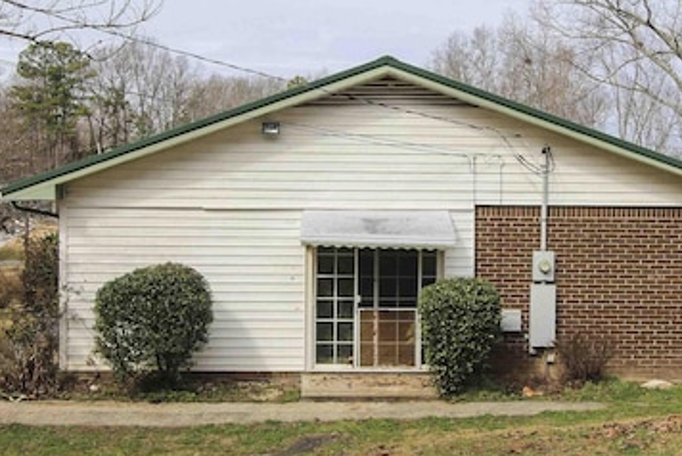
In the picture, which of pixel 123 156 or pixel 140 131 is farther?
pixel 140 131

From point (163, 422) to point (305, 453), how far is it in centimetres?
260

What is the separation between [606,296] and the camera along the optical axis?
12.9 metres

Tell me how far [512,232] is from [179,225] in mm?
4692

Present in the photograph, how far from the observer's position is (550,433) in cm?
932

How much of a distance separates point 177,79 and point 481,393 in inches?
1942

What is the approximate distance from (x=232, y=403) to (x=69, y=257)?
123 inches

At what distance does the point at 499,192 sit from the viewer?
42.6 feet

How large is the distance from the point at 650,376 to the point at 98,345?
7657mm

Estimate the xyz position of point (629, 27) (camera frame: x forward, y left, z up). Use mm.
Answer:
(44301, -14079, 9779)

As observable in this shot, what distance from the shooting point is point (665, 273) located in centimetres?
1286

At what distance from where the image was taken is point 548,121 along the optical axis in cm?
1268

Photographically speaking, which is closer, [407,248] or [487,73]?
[407,248]

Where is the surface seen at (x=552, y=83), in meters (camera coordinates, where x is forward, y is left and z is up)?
(48.56, -11.28, 7.71)

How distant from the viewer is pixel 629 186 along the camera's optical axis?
1290 centimetres

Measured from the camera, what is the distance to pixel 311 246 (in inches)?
496

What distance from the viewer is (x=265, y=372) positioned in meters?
13.0

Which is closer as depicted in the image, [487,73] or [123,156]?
[123,156]

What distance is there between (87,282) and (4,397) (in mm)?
1853

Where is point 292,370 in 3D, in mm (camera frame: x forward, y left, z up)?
(13031, 681, -2007)

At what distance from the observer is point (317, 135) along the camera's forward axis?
13.0 m
